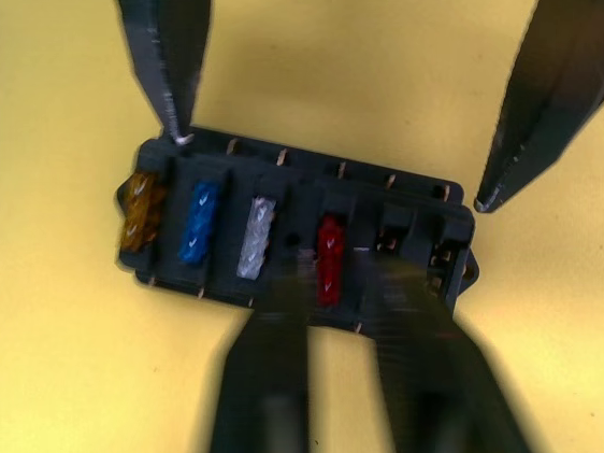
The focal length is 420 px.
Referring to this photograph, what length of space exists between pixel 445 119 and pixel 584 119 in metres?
0.068

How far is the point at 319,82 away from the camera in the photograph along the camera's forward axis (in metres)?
0.138

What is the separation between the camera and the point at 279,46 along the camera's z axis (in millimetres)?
135

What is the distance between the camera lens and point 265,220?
0.112m

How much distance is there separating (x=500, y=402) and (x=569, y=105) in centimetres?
4.9

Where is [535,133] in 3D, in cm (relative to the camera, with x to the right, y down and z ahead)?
(4.2, -1.7, 7.8)

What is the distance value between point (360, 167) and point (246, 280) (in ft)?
0.150

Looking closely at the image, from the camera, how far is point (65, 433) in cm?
14.1

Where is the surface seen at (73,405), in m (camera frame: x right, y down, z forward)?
(-0.075, 0.059, 0.141)

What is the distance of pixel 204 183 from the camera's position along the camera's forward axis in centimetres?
11.4

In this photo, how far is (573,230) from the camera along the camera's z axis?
0.453 ft

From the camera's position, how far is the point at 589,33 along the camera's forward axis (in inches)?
2.51

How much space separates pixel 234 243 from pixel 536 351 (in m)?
0.103

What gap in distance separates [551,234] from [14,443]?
18.8 cm

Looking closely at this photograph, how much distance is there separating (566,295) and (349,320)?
74 millimetres

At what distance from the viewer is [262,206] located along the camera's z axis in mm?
113

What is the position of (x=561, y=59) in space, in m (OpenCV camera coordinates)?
(0.042, -0.027, 0.069)

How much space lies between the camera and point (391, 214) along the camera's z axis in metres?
0.114
